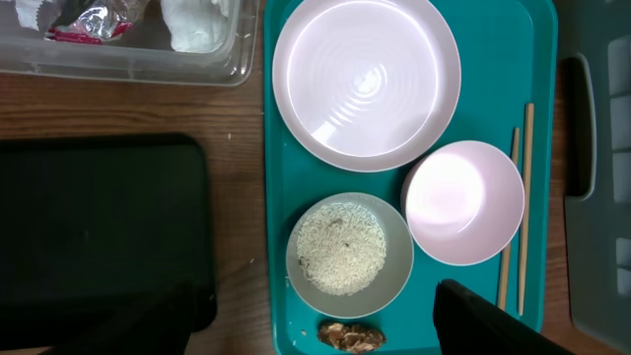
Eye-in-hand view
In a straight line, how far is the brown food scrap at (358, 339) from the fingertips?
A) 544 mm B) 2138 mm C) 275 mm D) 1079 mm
C)

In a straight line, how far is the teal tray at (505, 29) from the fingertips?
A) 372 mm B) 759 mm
A)

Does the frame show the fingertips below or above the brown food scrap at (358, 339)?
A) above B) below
A)

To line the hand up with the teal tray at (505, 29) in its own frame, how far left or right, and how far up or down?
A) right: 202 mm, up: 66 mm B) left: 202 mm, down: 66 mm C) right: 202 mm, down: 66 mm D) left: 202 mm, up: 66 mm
A)

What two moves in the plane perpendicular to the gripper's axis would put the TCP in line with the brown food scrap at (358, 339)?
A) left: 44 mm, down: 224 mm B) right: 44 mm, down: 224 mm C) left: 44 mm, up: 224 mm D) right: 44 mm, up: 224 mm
B)

